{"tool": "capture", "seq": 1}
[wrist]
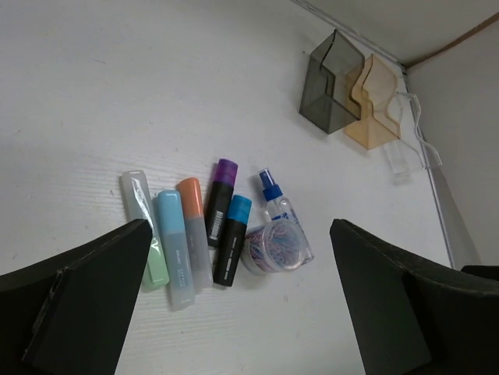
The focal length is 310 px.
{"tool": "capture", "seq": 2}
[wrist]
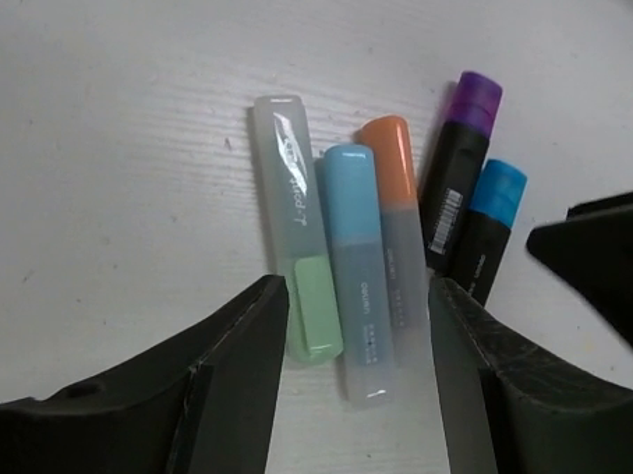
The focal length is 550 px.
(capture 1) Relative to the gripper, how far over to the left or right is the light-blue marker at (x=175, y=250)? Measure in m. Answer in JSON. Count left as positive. {"left_m": 0.070}
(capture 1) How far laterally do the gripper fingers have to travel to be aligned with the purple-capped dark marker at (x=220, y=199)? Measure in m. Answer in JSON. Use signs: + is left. {"left_m": 0.030}
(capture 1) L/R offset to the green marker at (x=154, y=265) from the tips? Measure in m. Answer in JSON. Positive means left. {"left_m": 0.087}
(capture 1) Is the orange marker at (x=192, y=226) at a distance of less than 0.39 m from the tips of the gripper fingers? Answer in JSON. {"estimate": true}
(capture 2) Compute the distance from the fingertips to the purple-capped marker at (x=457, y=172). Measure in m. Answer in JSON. {"estimate_m": 0.142}
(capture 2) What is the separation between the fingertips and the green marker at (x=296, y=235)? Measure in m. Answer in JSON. {"estimate_m": 0.093}
